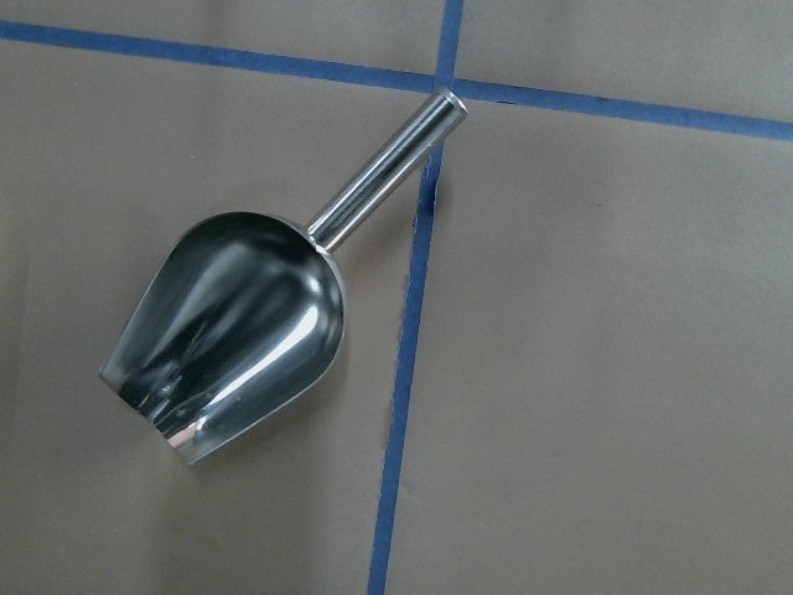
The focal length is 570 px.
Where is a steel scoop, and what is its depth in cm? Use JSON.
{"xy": [236, 324], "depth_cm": 29.5}
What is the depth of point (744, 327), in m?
0.32
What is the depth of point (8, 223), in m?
0.32
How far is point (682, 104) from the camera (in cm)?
31.8
